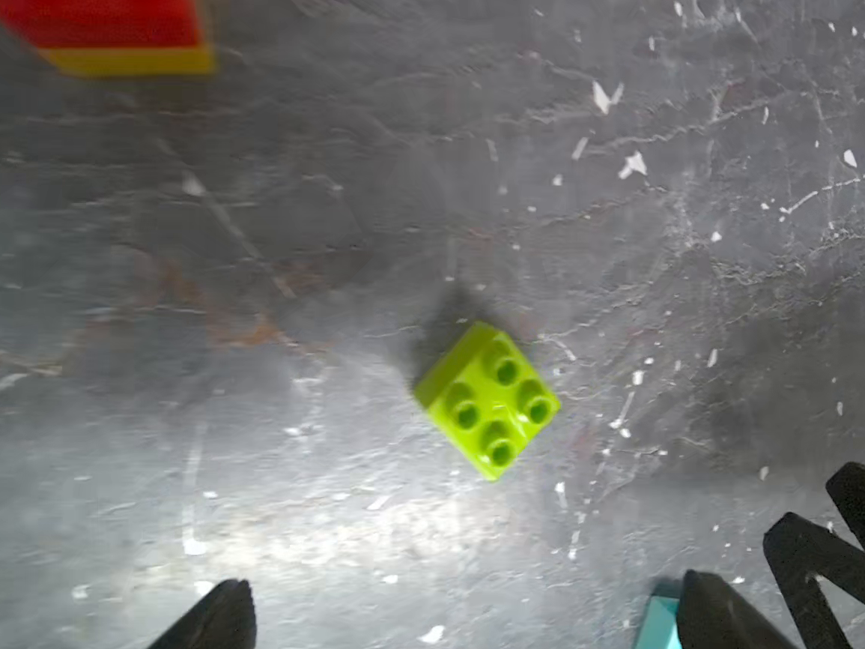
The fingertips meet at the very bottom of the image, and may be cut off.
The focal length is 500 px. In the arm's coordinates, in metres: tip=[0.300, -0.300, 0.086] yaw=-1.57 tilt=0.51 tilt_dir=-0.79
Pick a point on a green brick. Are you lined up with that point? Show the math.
Green brick: at (481, 392)
Where the gripper would land: (386, 473)
Offset right in the picture: about 0.023 m
Offset up in the picture: about 0.027 m
Picture right, in the arm's axes = (cos(yaw), sin(yaw)) = (cos(-1.57), sin(-1.57)) = (0.001, -1.000)
Picture up, in the arm's axes = (-sin(yaw), cos(yaw)) = (1.000, 0.001)
Move = offset right * picture right + offset up * picture up = 0.023 * (0.001, -1.000) + 0.027 * (1.000, 0.001) = (0.027, -0.023) m
New position = tip + move = (0.300, -0.300) + (0.027, -0.023) = (0.327, -0.323) m
Distance to move = sqrt(0.027^2 + (-0.023)^2) = 0.035 m
Lined up (within 0.02 m)? 0.035 >= 0.02, so no
